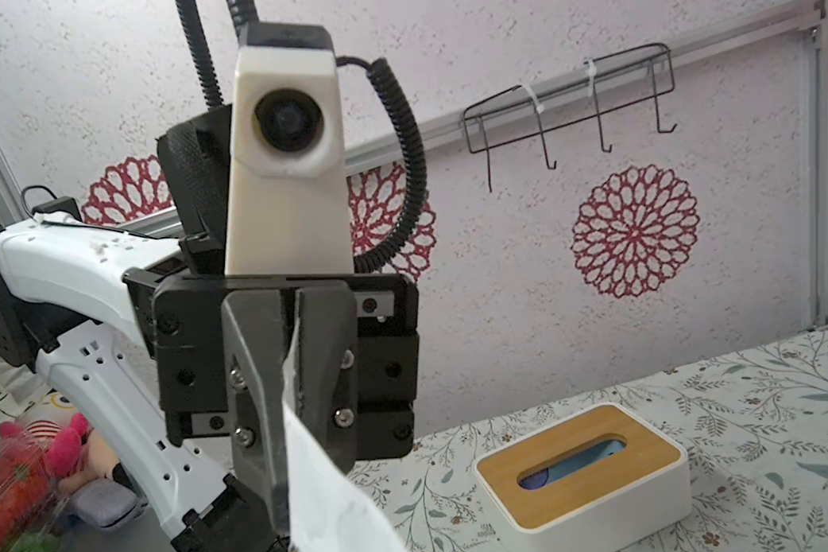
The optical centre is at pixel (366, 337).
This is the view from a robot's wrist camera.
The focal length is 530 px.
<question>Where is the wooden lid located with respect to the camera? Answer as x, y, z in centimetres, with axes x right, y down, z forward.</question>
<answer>(24.7, 9.7, 56.8)</answer>
